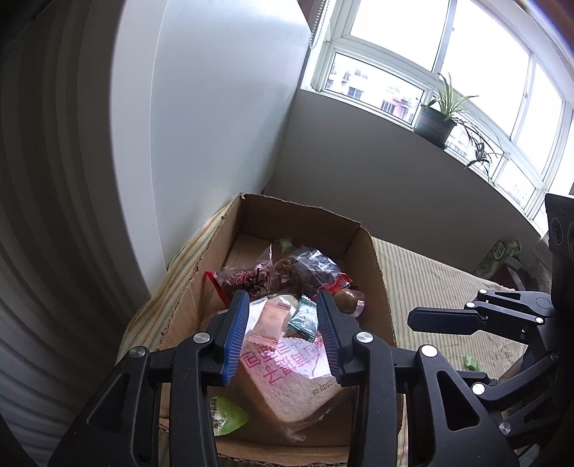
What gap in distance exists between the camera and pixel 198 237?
262 mm

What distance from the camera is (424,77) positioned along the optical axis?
892 mm

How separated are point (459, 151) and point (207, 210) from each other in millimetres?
1786

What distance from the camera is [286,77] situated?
0.417 metres

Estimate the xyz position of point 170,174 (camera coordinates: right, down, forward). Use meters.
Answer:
(-0.096, -0.055, 0.167)

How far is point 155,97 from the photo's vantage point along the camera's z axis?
10.5 cm

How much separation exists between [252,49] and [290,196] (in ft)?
2.025

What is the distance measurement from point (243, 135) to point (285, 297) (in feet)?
0.850

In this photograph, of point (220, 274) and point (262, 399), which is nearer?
point (262, 399)

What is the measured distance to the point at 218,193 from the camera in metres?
0.304

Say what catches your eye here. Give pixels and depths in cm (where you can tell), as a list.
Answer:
- potted plant (436, 120): 52.7 cm
- white wall panel (215, 126): 21.6 cm
- orange-pink packet (271, 320): 16.5 cm
- small green candy (472, 363)
- bread bag (287, 374): 13.0 cm
- cardboard box (372, 259): 23.0 cm

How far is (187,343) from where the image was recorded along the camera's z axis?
0.235 feet

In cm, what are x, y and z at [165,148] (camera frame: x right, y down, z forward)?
(-9.1, -7.0, 14.4)

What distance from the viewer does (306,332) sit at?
0.162 m

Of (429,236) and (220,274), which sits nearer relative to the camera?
(220,274)

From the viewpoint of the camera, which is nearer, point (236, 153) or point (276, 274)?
point (276, 274)

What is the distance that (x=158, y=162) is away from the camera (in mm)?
142

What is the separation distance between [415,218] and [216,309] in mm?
810
